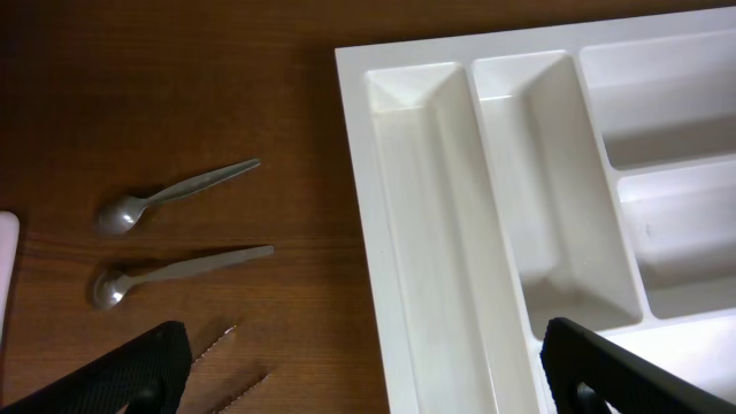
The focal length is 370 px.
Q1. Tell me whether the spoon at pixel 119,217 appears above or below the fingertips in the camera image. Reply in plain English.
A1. In the camera image, the spoon at pixel 119,217 is above the fingertips.

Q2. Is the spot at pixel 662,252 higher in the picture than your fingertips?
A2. Yes.

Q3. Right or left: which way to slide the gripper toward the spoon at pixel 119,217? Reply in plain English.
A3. For alignment with the spoon at pixel 119,217, the direction of travel is left.

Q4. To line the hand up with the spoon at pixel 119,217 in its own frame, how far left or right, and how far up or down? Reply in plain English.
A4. The sideways and vertical offset from the gripper's axis to the spoon at pixel 119,217 is 184 millimetres to the left and 55 millimetres down.

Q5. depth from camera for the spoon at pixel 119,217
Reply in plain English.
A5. The distance between the camera and the spoon at pixel 119,217 comes out to 273 millimetres.

